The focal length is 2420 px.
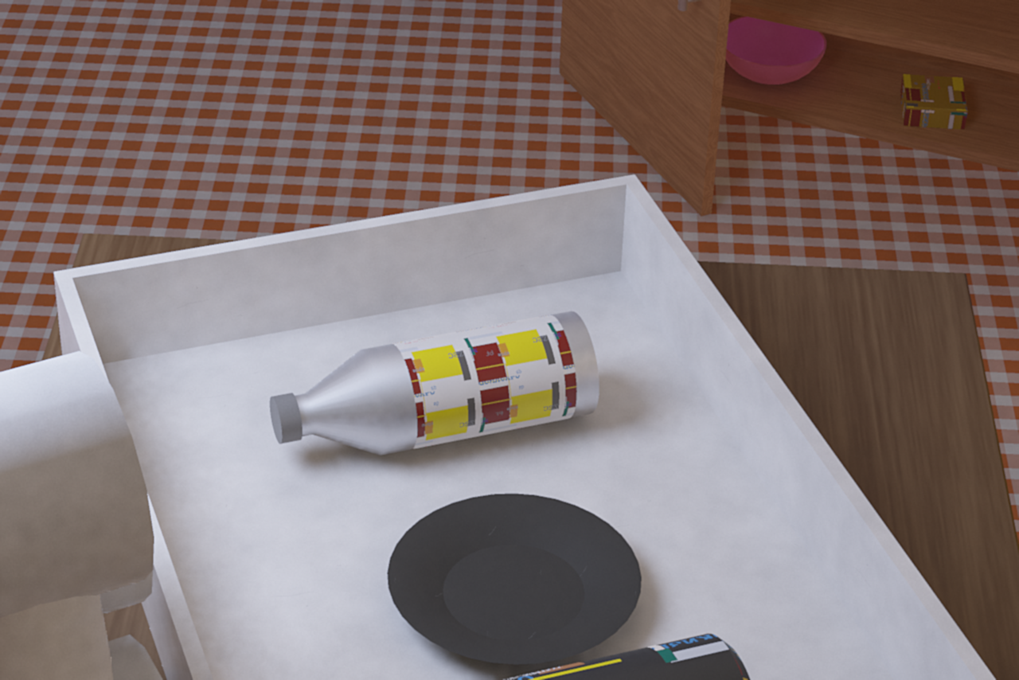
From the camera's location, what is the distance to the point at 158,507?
4.834 feet

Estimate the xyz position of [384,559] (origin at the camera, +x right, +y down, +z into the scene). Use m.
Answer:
(-0.075, 0.131, 1.441)

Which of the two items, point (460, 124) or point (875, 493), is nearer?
point (875, 493)

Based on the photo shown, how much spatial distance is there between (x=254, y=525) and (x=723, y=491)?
11.42 inches

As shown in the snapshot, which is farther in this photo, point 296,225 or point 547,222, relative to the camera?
point 296,225

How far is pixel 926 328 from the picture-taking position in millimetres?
1650

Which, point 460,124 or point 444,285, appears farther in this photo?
point 460,124

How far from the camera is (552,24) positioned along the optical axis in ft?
10.60

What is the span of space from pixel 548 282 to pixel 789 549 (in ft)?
1.01

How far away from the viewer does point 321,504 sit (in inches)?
58.26

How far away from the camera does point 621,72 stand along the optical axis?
9.695 feet

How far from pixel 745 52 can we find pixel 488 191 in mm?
451

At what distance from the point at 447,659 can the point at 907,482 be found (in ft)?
1.09

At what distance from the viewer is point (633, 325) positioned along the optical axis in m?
1.64

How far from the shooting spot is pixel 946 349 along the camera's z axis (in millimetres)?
1632

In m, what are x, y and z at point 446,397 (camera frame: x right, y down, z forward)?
(-0.039, 0.036, 1.488)

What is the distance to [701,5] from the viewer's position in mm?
2729
